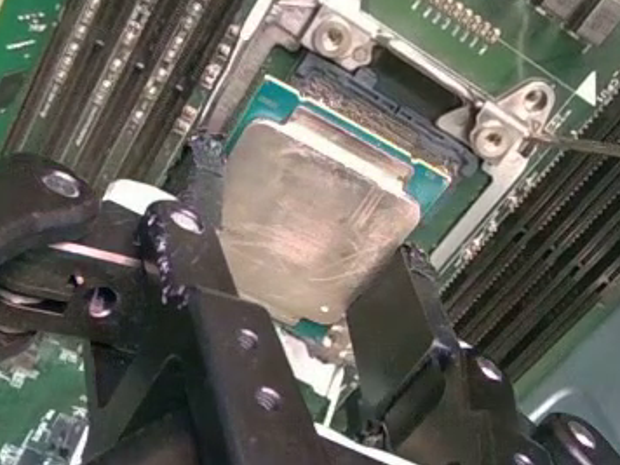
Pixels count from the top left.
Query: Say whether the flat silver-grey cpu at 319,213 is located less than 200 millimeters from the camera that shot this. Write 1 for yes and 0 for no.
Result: 1
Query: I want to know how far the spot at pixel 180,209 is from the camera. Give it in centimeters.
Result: 11.3 centimeters.
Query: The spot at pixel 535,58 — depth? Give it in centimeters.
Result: 16.8 centimeters.
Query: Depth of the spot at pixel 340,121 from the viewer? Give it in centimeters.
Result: 14.0 centimeters.
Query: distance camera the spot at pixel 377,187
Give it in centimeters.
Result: 14.3 centimeters.
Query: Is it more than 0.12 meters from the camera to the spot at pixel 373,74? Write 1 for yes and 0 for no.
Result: 1
